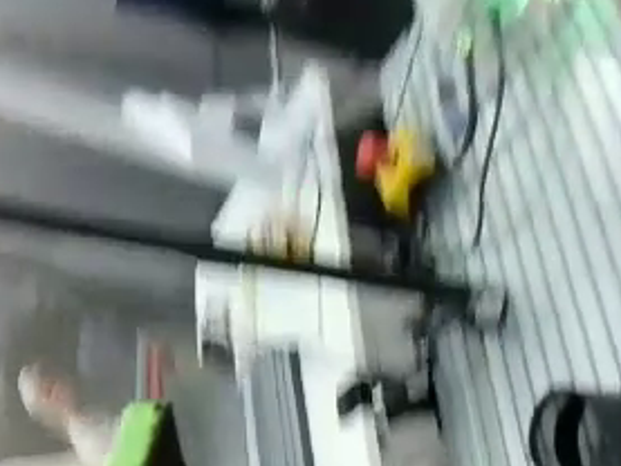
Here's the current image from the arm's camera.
Operator: Measure the straight-line distance from the spot at (162,303) to the red button at (371,155).
Robot: 228.2cm
Operator: the depth at the spot at (364,281)?
Robot: 69.1cm
Operator: the spot at (606,216) vs the red button at (371,155), which is further away
Robot: The red button at (371,155)
Operator: How far into the scene is the spot at (162,303), counting from the camera?
Robot: 315.0cm
Operator: How do the spot at (415,424) and the spot at (256,216) compare, which is closer to the camera?
Robot: The spot at (415,424)
Operator: Estimate the camera's range to the spot at (77,312).
Robot: 296.7cm
Operator: How far are the spot at (606,216) and the spot at (364,281) from each other?
Robot: 24.1cm
Operator: What's the spatial distance between the spot at (456,32) and the spot at (77,312)?
Robot: 237.8cm
